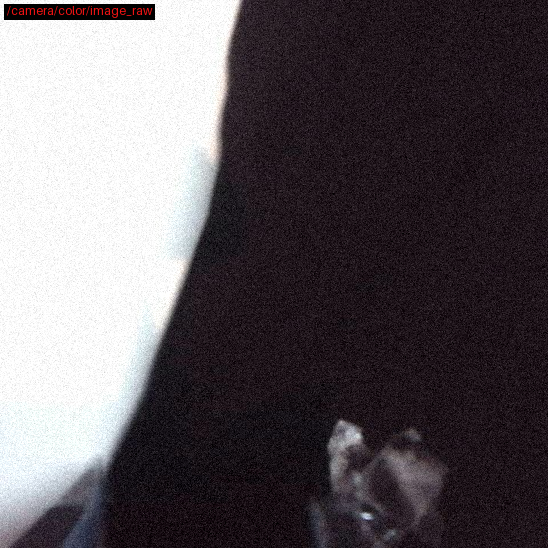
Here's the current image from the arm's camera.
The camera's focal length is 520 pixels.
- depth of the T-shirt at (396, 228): 14.8 centimetres
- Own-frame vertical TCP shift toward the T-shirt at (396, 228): Up
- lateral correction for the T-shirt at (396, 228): Right
